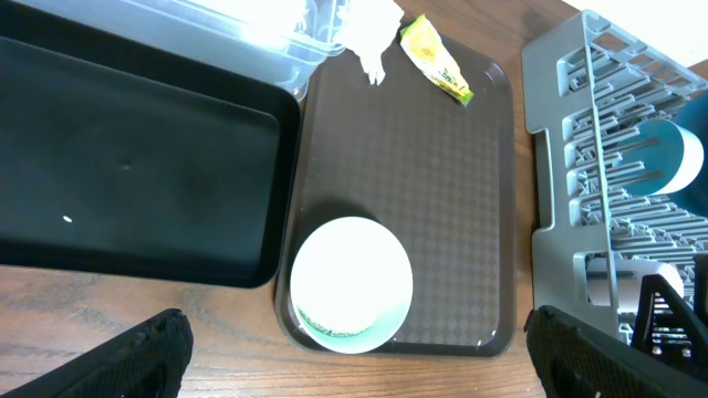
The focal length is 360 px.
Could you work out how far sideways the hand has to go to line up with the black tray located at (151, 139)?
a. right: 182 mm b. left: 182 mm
b.
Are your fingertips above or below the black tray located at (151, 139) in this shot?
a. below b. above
a.
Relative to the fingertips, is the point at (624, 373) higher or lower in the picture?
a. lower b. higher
a.
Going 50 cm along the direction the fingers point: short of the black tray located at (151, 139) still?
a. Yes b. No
b.
